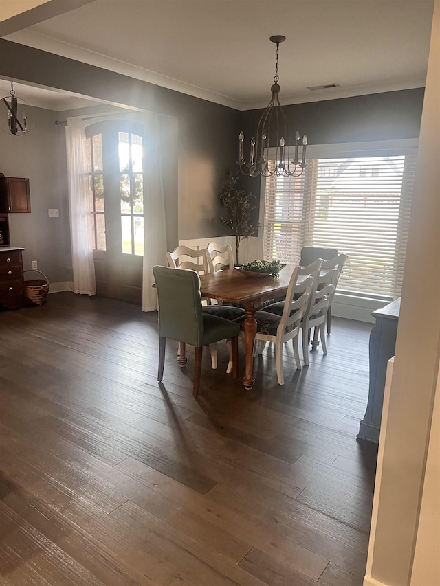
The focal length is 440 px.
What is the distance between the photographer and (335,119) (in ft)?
17.9

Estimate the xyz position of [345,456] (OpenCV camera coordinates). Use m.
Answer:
(0.76, 0.99, 2.68)

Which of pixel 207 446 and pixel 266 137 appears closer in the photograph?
pixel 207 446

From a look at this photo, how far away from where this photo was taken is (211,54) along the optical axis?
410cm

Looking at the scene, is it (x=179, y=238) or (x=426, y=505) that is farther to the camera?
(x=179, y=238)

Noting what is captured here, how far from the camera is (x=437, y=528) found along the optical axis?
154cm

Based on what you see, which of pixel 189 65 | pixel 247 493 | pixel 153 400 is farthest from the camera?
pixel 189 65

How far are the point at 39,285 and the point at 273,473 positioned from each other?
4.96m

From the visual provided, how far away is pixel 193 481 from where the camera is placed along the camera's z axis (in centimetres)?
243

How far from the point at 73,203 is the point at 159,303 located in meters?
3.76

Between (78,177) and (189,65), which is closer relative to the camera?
(189,65)

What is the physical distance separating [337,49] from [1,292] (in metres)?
4.82

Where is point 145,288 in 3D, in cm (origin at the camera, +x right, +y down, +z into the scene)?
(-99, -6, 591)

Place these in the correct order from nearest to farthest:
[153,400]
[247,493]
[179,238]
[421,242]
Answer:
[421,242] < [247,493] < [153,400] < [179,238]

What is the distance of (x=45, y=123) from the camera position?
6602 mm

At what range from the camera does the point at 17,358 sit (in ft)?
13.7

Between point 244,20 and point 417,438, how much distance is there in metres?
3.14

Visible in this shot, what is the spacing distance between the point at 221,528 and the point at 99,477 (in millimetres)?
774

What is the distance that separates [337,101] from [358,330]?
9.14ft

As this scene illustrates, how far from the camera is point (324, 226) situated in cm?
583

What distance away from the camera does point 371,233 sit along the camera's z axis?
546 cm

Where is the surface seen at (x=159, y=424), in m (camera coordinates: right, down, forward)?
(-0.41, 0.90, 3.03)

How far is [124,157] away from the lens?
6.09 m
